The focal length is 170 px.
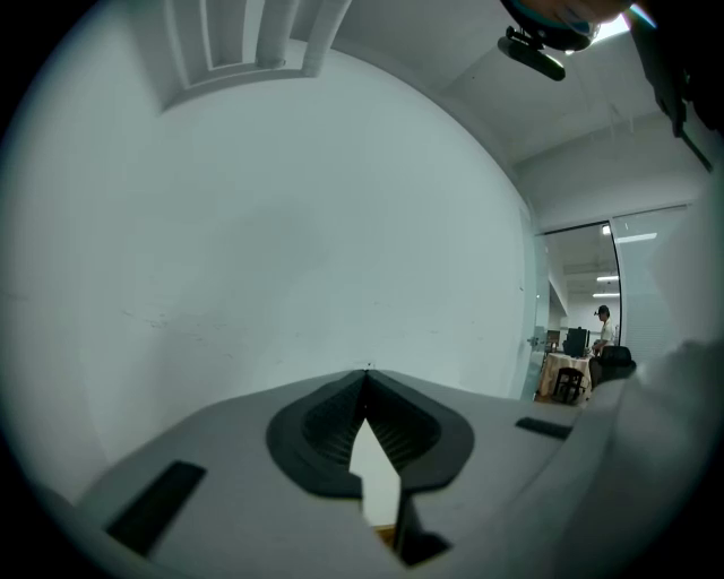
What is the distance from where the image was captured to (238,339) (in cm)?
36.3

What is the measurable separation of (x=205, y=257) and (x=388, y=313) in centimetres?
54.8

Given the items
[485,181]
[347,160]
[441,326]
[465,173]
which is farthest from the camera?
[485,181]

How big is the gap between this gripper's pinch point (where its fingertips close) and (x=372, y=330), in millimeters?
417

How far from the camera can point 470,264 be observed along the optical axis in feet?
2.46

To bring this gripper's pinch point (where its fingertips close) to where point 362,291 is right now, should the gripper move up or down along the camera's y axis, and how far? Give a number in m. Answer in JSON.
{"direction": "up", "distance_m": 0.042}

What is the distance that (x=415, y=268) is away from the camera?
23.66 inches

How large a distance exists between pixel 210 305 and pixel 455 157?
132.2cm

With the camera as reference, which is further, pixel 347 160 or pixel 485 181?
pixel 485 181

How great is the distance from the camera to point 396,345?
0.55m

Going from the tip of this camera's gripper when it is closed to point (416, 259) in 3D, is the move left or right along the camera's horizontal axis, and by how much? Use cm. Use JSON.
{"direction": "right", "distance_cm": 18.8}

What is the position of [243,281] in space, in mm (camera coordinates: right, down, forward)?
(-300, -16, 378)

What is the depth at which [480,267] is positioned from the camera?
79.5cm

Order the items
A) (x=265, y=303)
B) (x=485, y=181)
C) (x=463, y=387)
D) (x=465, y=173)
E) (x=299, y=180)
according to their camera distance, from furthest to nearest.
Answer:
(x=485, y=181)
(x=465, y=173)
(x=463, y=387)
(x=299, y=180)
(x=265, y=303)

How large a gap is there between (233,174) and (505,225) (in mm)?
1564

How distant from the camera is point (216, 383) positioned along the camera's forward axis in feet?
1.07

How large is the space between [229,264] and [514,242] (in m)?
1.71

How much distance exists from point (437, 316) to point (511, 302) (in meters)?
0.83

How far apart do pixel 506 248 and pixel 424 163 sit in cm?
83.8

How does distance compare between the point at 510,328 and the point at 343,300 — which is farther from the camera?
the point at 510,328

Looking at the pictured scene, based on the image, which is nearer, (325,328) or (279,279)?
(279,279)

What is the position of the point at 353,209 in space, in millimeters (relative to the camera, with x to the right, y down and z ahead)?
(-31, -246, 511)

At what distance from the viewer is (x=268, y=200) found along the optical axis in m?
0.41

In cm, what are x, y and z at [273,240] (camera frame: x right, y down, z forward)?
(-23.8, -12.5, 41.2)

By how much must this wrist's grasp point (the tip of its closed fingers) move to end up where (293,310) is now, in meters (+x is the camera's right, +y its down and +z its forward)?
(-0.191, 0.007, 0.317)

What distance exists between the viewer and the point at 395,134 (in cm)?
61.3

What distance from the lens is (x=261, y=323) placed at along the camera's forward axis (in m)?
0.39
